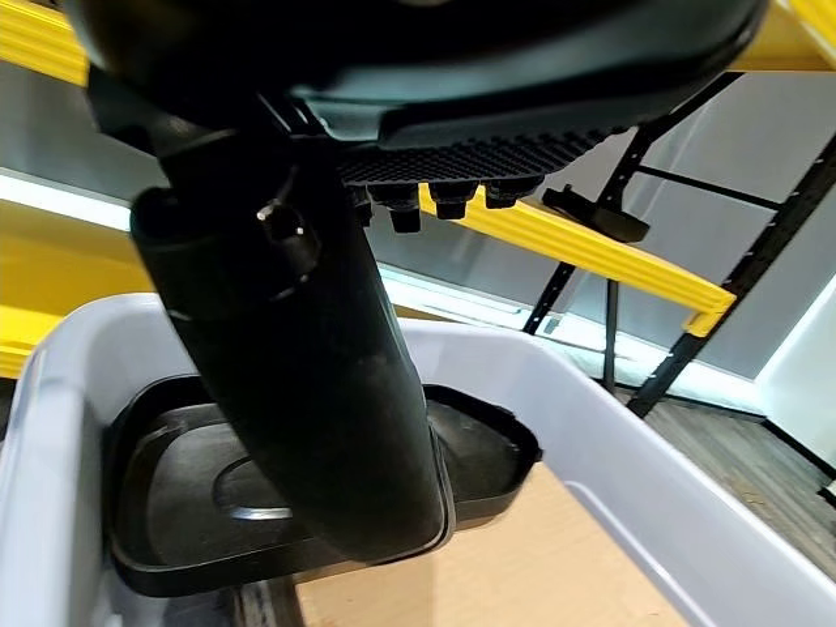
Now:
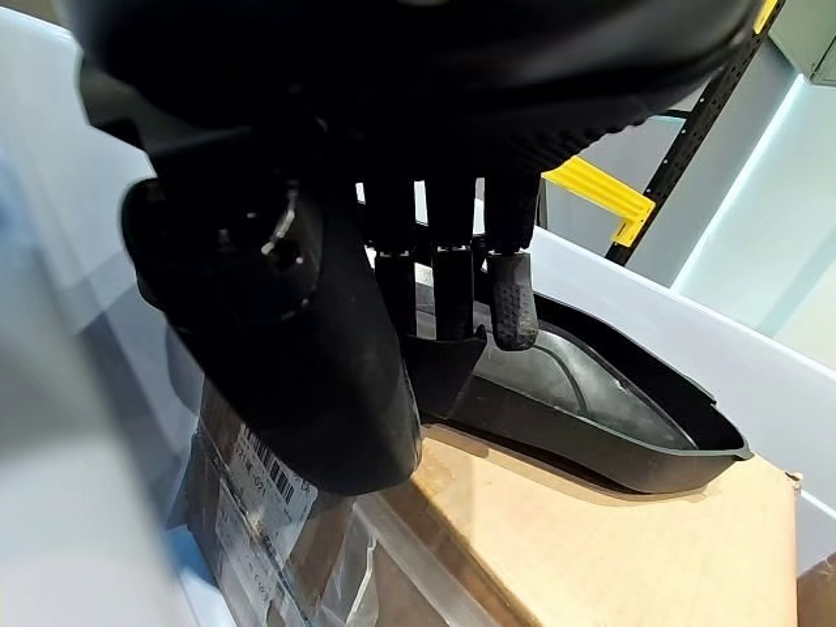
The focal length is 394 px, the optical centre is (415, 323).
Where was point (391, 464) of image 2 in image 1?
on the gripper
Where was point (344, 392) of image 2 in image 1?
on the gripper
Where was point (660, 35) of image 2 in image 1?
on the gripper
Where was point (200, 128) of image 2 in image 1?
on the gripper
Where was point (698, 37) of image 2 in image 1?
on the gripper
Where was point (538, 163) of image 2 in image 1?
on the gripper
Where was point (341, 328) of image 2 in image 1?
on the gripper
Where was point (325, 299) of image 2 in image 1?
on the gripper
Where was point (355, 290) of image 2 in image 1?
on the gripper
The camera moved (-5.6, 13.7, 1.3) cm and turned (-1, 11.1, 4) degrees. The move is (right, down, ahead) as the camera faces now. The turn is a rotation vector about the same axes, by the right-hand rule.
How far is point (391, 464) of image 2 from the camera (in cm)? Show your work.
Same point in image 1: it moves with the camera, so can't triangulate
Depth by eye ≈ 9.0 cm
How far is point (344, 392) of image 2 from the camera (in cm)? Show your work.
Same point in image 1: it moves with the camera, so can't triangulate
Depth by eye ≈ 6.9 cm
